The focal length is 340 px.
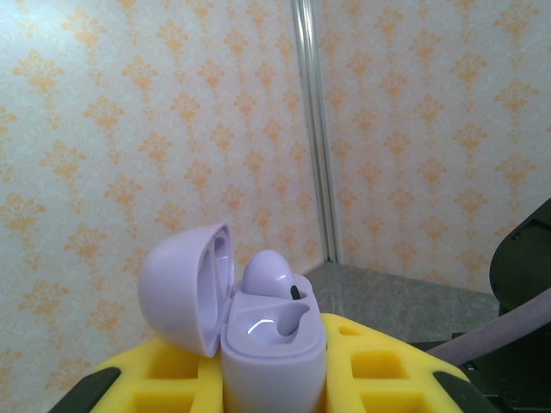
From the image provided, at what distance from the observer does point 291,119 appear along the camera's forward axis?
2.641 feet

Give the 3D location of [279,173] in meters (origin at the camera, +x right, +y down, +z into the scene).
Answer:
(0.019, -0.079, 0.788)

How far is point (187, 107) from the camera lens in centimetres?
61.7

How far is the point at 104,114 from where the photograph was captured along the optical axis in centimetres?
52.0

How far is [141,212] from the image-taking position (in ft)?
1.86

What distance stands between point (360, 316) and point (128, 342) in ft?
1.31

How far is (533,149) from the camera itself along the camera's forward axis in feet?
1.84

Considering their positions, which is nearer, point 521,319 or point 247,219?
point 521,319

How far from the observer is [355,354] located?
6.6 centimetres

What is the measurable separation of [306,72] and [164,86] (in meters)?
0.37

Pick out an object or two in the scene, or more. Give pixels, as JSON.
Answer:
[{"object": "lilac charging case", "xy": [273, 343]}]

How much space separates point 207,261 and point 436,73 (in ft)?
2.31

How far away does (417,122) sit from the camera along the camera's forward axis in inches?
26.93

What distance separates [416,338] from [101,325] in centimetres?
49.2

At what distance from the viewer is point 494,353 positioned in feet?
0.51

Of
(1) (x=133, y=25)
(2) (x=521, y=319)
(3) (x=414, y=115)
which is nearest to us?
(2) (x=521, y=319)

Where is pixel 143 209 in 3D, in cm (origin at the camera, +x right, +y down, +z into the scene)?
(-21.6, 0.4, 57.0)

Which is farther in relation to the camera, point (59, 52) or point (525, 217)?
point (525, 217)
